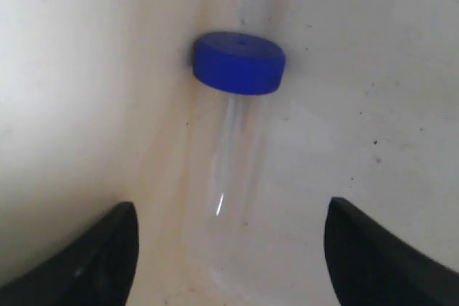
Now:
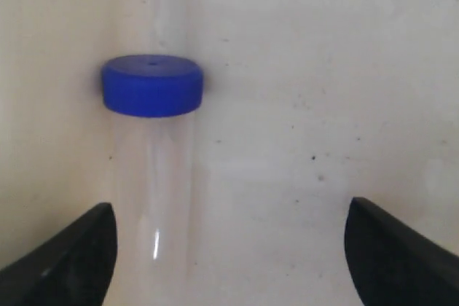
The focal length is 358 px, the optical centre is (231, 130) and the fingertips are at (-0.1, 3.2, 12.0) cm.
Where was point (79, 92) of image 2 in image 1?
[174, 62]
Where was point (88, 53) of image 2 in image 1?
[185, 26]
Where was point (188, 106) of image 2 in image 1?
[269, 87]
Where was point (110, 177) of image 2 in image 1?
[184, 141]
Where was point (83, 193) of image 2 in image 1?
[161, 153]
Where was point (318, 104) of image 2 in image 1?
[388, 95]
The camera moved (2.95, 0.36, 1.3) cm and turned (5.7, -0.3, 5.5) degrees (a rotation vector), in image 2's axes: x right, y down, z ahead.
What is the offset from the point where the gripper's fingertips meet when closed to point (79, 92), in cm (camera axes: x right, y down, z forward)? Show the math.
Match in image 1: (174, 62)
Lens distortion: small
Corrected for the turn = (174, 62) rotated by (-5.7, 0.3, -5.5) degrees = (172, 104)
Disparity in x = 172 - 79 = 93 px
Pixels from centre = 172 - 231 = -59 px
Depth = (focal length × move right - pixels from centre × move ahead) / disparity = (358 × 2.95 - (-59) × 1.3) / 93 = (1056.1 - (-76.7)) / 93 = 1132.8 / 93 = 12.2 cm
Right of the camera = (x - centre x) × depth / focal length = (79 - 231) × 12.2 / 358 = -5.2 cm
Down from the camera = (y - centre y) × depth / focal length = (92 - 130) × 12.2 / 358 = -1.3 cm
From the fingertips = (right, down, depth) - fingertips = (-5.2, -1.3, 12.2) - (-0.1, 3.2, 12.0) = (-5.1, -4.5, 0.2) cm
Is that point where the fingertips would close? no
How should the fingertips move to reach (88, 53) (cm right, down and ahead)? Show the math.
Match in image 1: (185, 26)
Lens distortion: small
Corrected for the turn = (185, 26) rotated by (-5.7, 0.3, -5.5) degrees = (180, 68)
Disparity in x = 180 - 88 = 92 px
Pixels from centre = 180 - 231 = -51 px
Depth = (focal length × move right - pixels from centre × move ahead) / disparity = (358 × 2.95 - (-51) × 1.3) / 92 = (1056.1 - (-66.3)) / 92 = 1122.4 / 92 = 12.2 cm
Right of the camera = (x - centre x) × depth / focal length = (88 - 231) × 12.2 / 358 = -4.9 cm
Down from the camera = (y - centre y) × depth / focal length = (53 - 130) × 12.2 / 358 = -2.6 cm
From the fingertips = (right, down, depth) - fingertips = (-4.9, -2.6, 12.2) - (-0.1, 3.2, 12.0) = (-4.8, -5.8, 0.2) cm
Is that point where the fingertips would close? no
